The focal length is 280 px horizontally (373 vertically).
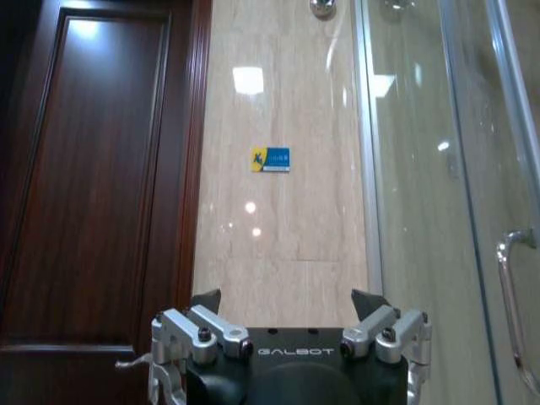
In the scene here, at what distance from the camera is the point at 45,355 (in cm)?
80.9

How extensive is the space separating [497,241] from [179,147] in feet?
2.901

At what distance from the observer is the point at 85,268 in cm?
86.9

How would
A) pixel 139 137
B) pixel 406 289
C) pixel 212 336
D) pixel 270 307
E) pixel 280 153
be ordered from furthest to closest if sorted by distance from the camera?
pixel 139 137 > pixel 280 153 > pixel 270 307 > pixel 406 289 > pixel 212 336

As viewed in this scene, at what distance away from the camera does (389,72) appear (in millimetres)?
797

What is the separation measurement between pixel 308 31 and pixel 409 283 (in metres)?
0.717

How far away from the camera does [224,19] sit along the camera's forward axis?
3.201ft

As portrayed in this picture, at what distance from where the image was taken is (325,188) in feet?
2.772

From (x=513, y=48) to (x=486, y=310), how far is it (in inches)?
11.58

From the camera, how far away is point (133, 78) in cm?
102.5

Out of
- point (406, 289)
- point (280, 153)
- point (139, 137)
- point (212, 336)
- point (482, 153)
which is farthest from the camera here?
point (139, 137)

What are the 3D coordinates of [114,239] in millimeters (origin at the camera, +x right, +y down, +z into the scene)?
(-513, 81, 891)

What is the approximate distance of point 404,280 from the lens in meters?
0.639

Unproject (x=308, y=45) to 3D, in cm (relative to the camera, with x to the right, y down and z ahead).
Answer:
(12.7, -42.1, 96.1)

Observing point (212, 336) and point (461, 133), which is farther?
point (461, 133)

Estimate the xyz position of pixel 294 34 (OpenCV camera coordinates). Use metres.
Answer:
(0.081, -0.456, 0.969)

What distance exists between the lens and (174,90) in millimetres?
1012

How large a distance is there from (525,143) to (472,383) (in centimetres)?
27.7

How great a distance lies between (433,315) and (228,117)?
68.8 centimetres

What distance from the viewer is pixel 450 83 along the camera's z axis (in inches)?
19.43

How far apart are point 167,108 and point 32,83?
50.8 centimetres

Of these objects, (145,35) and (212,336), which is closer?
(212,336)

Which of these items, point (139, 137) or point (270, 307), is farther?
point (139, 137)
